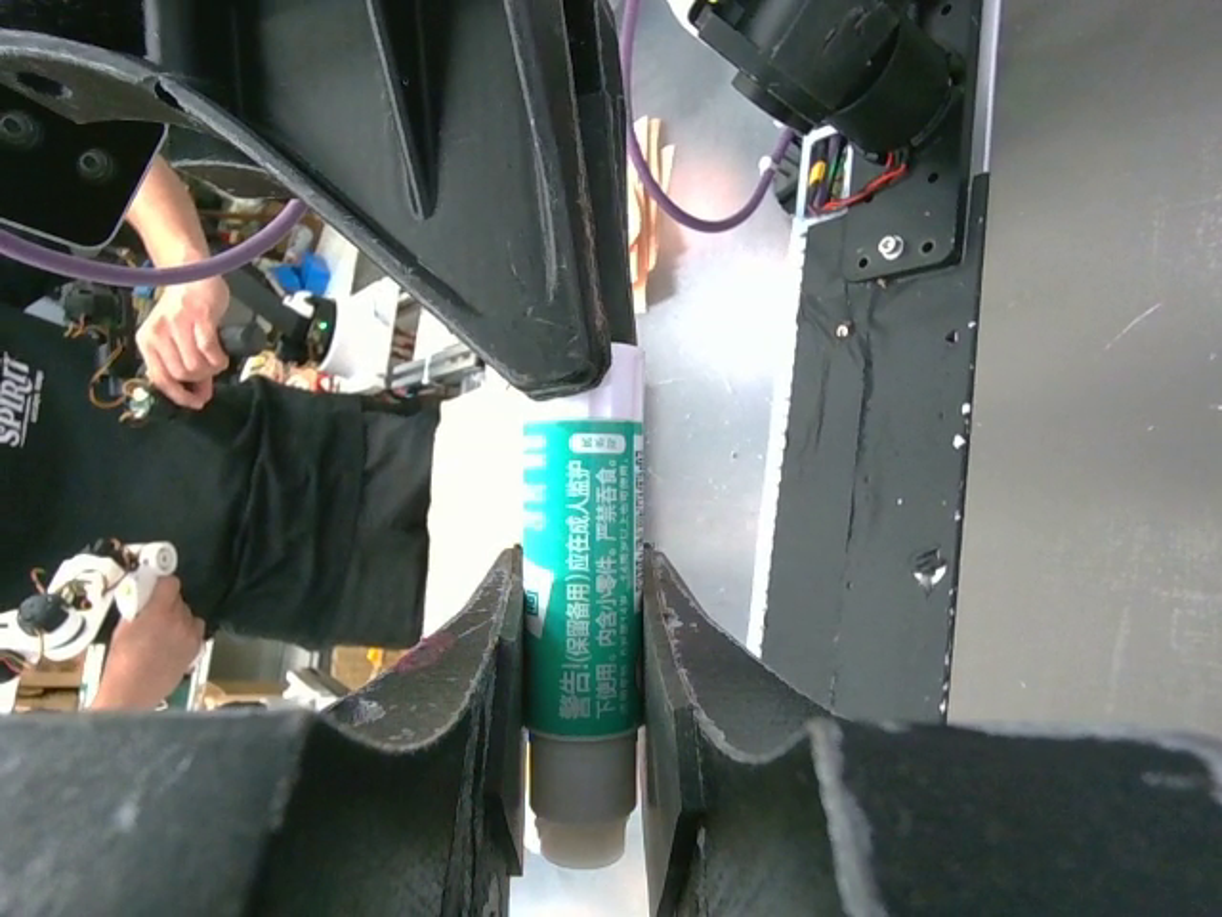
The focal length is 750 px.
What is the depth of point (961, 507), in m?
0.37
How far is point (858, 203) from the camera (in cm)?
44.4
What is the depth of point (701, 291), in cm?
55.1
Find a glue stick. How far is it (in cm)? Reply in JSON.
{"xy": [583, 501], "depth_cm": 11.5}
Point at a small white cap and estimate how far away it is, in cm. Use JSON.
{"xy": [569, 845], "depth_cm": 11.3}
